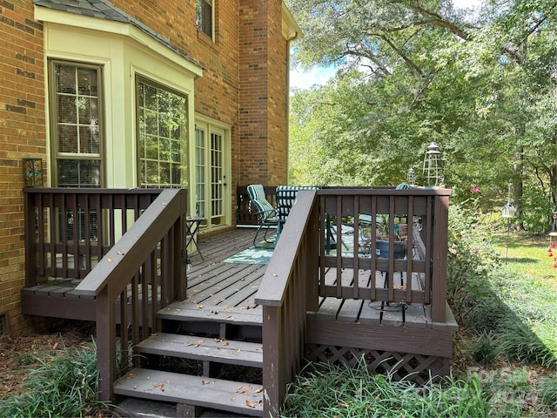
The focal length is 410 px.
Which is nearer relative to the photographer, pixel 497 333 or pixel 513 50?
pixel 497 333

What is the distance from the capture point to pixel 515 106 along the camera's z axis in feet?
32.8

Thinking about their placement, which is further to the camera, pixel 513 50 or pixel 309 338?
pixel 513 50

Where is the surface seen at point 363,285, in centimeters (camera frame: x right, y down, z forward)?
(84, 75, 404)

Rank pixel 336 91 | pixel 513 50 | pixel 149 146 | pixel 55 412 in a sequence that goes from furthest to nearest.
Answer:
pixel 336 91, pixel 513 50, pixel 149 146, pixel 55 412

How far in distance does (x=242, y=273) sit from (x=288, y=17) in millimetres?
8195

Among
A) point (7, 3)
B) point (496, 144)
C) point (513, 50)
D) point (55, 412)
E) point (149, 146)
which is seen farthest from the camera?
point (496, 144)

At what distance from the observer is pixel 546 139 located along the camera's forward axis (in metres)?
9.77

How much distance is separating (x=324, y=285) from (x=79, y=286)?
66.8 inches

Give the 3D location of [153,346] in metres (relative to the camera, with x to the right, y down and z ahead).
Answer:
(-0.91, 0.99, 2.97)

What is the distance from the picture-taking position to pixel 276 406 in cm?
236

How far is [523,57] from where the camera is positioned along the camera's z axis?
9445 millimetres

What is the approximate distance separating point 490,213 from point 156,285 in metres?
12.6

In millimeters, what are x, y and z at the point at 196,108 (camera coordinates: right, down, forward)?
(-1427, -1744, 7109)

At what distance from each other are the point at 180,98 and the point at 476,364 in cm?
445

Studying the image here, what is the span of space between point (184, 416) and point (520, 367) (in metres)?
2.79

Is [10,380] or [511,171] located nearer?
[10,380]

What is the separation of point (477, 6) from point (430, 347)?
41.8 feet

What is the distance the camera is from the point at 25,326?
12.3 ft

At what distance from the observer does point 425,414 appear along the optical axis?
2.29 meters

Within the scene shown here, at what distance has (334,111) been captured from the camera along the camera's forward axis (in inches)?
667

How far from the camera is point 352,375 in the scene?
110 inches

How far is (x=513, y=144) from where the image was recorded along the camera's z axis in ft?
35.2
